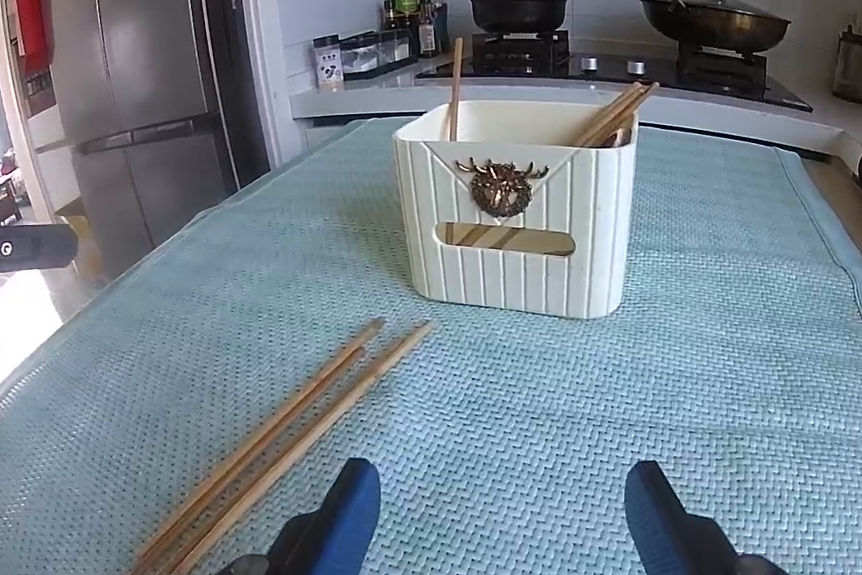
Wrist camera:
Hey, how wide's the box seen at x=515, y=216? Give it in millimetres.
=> 155 mm
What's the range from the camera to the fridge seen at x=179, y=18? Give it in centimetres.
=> 77.5 cm
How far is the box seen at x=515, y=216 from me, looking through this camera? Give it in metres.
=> 0.320 m
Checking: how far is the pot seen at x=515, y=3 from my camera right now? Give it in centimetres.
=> 89.4 cm
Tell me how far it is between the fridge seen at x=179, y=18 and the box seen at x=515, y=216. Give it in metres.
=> 1.029 m
